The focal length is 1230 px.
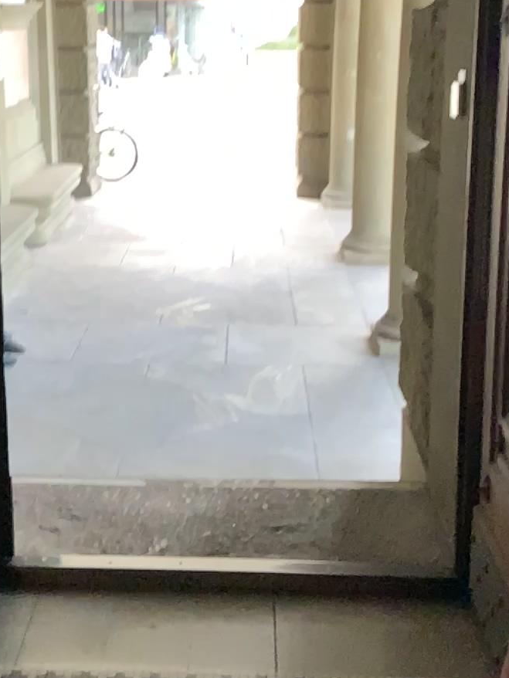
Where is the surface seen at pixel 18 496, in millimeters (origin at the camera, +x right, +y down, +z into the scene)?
(-714, 474, 3730)

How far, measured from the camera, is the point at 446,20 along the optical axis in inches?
127

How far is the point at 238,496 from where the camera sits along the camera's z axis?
149 inches

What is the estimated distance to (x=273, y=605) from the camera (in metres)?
3.18

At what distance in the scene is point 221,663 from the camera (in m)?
2.87

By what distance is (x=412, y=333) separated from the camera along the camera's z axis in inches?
138

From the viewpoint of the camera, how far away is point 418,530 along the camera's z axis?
11.3ft

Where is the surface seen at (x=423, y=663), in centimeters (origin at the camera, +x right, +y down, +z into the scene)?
(38, 74, 289)

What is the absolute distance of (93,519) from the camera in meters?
3.56

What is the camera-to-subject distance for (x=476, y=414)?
3053mm

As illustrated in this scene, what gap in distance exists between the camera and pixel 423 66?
3.29 meters
